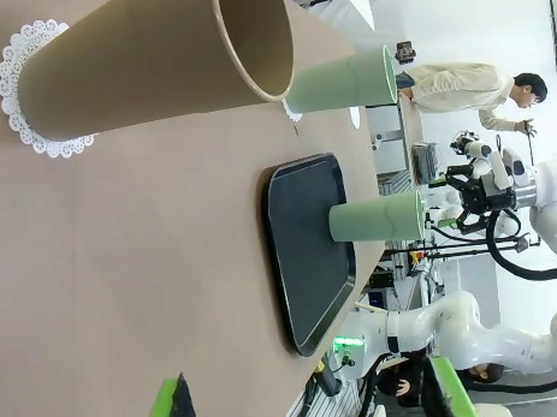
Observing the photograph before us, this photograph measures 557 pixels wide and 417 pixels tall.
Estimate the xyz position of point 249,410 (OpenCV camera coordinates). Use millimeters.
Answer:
(-34, 219, 441)

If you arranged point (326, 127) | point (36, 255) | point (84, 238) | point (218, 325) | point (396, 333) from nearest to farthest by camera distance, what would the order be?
point (36, 255) < point (84, 238) < point (218, 325) < point (326, 127) < point (396, 333)

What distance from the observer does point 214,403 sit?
15.30 inches

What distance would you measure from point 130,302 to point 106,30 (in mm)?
200

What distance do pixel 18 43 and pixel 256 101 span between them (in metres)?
0.17

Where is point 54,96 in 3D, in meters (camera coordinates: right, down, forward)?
(-0.128, -0.063, 0.221)

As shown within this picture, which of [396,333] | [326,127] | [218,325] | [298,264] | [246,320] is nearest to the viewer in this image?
[218,325]

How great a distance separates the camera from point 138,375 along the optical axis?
30.5cm

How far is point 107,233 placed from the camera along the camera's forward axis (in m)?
0.30

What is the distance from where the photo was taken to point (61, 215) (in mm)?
263

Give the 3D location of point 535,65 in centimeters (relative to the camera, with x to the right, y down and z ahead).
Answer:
(209.0, -120.0, 302.0)

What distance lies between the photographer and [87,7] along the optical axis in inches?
11.45

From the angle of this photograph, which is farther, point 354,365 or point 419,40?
point 419,40

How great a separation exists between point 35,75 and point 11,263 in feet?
0.36

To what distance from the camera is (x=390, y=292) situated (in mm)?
2831

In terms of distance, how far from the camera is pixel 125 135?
32.8 cm

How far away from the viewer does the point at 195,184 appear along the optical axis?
0.41 meters

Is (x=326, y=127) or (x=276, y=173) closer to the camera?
(x=276, y=173)

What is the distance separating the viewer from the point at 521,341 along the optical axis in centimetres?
92.6

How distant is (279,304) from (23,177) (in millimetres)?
378

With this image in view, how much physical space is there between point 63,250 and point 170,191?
0.13 m

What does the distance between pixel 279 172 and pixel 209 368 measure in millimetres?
268

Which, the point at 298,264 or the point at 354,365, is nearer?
the point at 298,264
